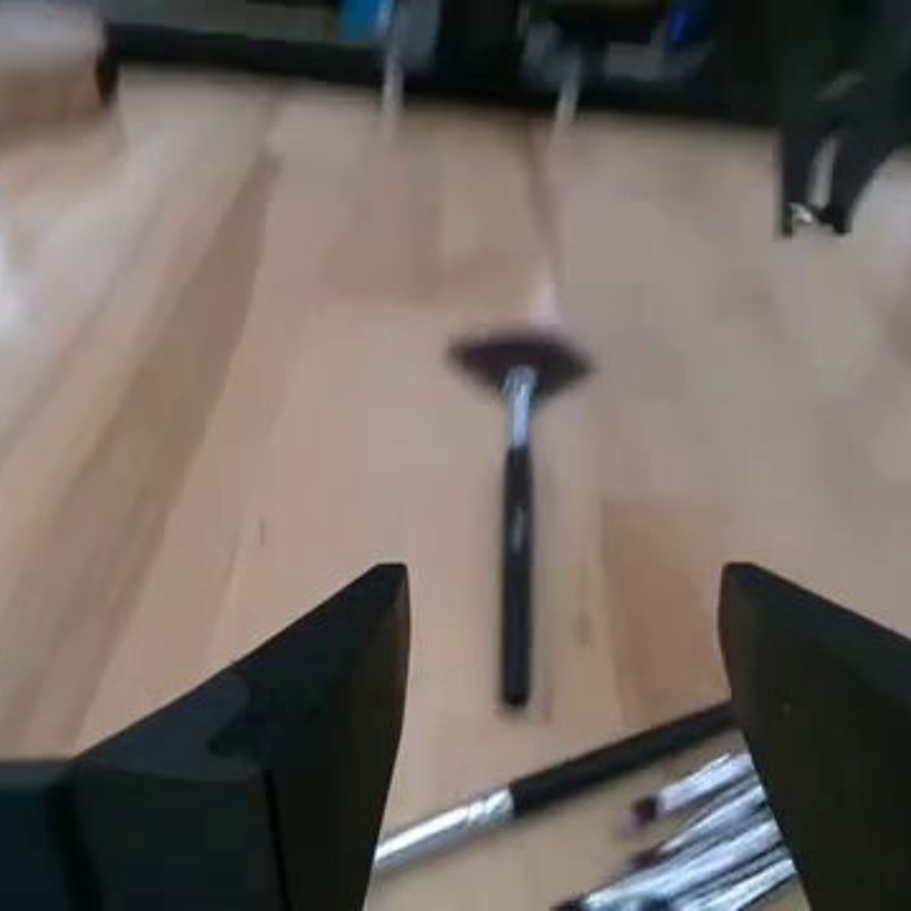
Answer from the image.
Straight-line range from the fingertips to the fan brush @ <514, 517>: 0.105 metres.
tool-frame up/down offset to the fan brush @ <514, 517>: 0.031 metres down.
